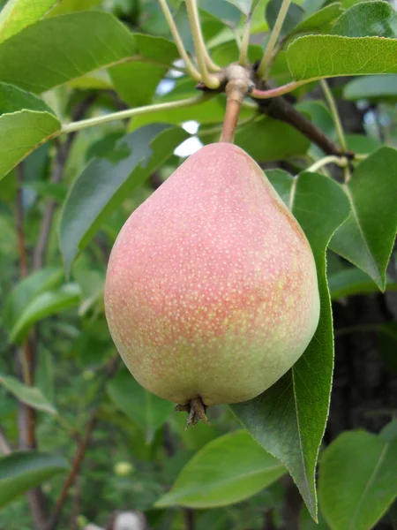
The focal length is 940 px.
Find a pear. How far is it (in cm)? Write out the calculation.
Location: (211, 283)
Opposite edges: (200, 413), (224, 143)
Apparent size = sqrt((224 - 200)**2 + (413 - 143)**2) = 271 px
Actual size ~ 7.7 cm
Depth = focal length * actual size / apparent size = 940 * 7.7 / 271 = 26.7 cm
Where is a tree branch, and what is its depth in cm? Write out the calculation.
Location: (298, 123)
Opposite edges: (257, 100), (343, 154)
Apparent size = sqrt((343 - 257)**2 + (154 - 100)**2) = 102 px
Actual size ~ 3.8 cm
Depth = focal length * actual size / apparent size = 940 * 3.8 / 102 = 35.0 cm
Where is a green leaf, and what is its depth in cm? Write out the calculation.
Location: (313, 371)
Opposite edges: (310, 514), (318, 175)
Apparent size = sqrt((318 - 310)**2 + (514 - 175)**2) = 339 px
Actual size ~ 10.5 cm
Depth = focal length * actual size / apparent size = 940 * 10.5 / 339 = 29.1 cm
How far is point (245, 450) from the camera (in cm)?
42.3
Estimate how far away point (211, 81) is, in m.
0.317
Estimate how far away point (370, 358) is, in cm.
46.6
